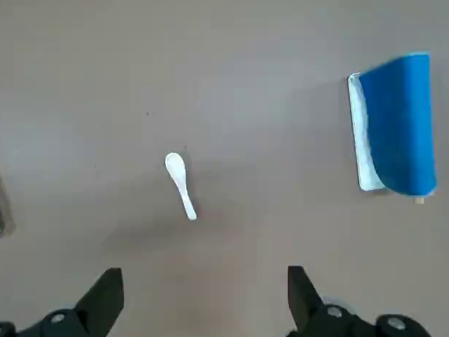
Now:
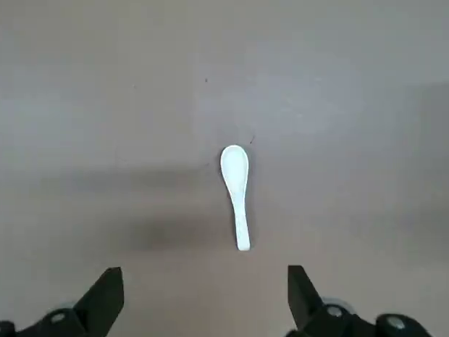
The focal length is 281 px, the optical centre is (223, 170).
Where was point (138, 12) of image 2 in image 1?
[97, 79]
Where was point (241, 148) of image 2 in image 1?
[177, 154]
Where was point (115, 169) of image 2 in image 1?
[101, 181]
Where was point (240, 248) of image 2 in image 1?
[190, 218]
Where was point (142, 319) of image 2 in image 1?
[137, 276]
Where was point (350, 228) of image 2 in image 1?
[260, 193]
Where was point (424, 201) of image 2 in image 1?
[305, 167]
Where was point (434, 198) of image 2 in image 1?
[310, 164]
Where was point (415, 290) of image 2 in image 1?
[311, 226]
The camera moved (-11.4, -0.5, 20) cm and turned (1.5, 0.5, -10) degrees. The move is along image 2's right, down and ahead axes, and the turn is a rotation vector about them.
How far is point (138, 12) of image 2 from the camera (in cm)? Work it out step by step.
Same point in image 1: (97, 79)
Lens distortion: small
Without the rotation = (97, 79) rotated by (-1.5, -0.5, 10) degrees = (112, 66)
Parallax in y = 66 − 12 = 54 px
Pixels from centre = 66 − 170 = -104 px
Depth = (focal length × move down − pixels from centre × move ahead) / parallax = (281 × (-0.5) − (-104) × 20) / 54 = (-140.5 − (-2080)) / 54 = 1939.5 / 54 = 35.9 cm
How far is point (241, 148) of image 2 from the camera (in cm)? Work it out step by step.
Same point in image 1: (177, 154)
Lens distortion: small
Without the rotation = (177, 154) rotated by (-1.5, -0.5, 10) degrees = (177, 153)
Parallax in x = 177 − 241 = -64 px
Pixels from centre = 177 − 223 = -46 px
Depth = (focal length × move right − pixels from centre × move ahead) / parallax = (281 × (-11.4) − (-46) × 20) / (-64) = (-3203.4 − (-920)) / (-64) = -2283.4 / (-64) = 35.7 cm
